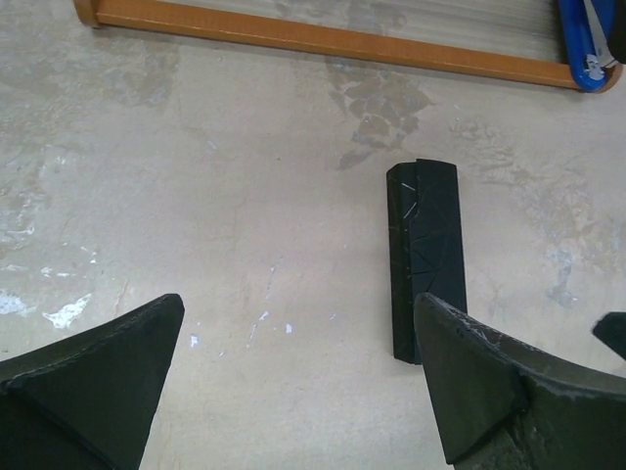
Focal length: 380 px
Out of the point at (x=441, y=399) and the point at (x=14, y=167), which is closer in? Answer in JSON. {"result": "point at (x=441, y=399)"}
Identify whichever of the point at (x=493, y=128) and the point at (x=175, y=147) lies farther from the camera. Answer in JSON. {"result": "point at (x=493, y=128)"}
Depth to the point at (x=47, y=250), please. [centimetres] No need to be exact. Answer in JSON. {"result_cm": 26}
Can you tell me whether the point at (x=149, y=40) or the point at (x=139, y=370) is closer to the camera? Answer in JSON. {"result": "point at (x=139, y=370)"}
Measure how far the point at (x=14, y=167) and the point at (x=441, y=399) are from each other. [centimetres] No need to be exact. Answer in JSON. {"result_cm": 31}
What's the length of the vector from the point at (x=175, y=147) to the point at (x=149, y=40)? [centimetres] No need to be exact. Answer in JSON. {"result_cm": 9}
